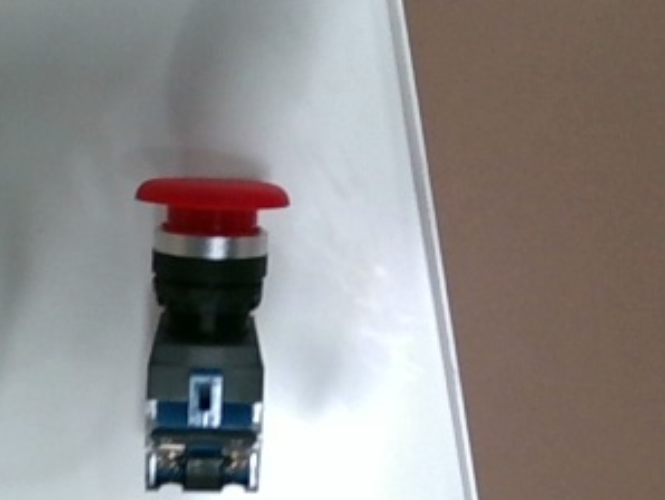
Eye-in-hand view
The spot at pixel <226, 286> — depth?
21.2 cm
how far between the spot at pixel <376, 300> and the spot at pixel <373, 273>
0.8 cm
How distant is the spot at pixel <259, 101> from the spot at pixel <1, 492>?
13.4 cm
